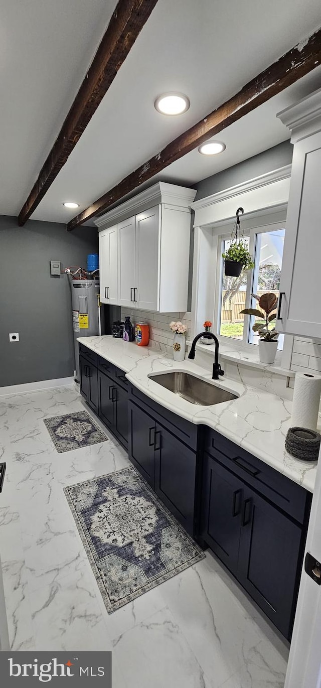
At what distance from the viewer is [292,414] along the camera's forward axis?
1.51m

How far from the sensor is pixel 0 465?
1017 millimetres

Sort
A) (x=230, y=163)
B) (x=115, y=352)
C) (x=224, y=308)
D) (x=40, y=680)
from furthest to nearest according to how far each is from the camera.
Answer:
(x=115, y=352), (x=224, y=308), (x=230, y=163), (x=40, y=680)

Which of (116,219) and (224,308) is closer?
(224,308)

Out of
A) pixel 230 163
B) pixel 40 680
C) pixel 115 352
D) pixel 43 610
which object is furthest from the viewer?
pixel 115 352

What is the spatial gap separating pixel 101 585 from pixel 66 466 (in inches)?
45.7

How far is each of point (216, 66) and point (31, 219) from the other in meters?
3.47

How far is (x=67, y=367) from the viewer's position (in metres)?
4.66

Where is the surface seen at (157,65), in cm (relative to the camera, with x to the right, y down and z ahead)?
(-1, -111, 122)

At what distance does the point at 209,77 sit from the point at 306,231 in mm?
760

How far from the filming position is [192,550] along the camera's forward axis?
1.82 m

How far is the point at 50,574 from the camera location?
5.50 feet

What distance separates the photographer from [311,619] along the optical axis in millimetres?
834

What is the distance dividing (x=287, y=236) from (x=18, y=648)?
216 cm

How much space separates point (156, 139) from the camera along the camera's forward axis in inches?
72.1

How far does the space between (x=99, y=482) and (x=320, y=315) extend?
6.66ft

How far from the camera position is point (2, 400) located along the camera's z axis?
412 centimetres

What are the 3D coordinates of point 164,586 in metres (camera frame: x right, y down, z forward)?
(0.02, 1.28, 1.61)

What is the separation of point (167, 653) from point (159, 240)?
2.51 meters

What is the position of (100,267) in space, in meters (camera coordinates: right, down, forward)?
(-0.76, -0.97, 3.86)

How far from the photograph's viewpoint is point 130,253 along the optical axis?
3.05 m

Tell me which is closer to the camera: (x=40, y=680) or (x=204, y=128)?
(x=40, y=680)

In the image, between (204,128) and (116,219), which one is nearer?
(204,128)
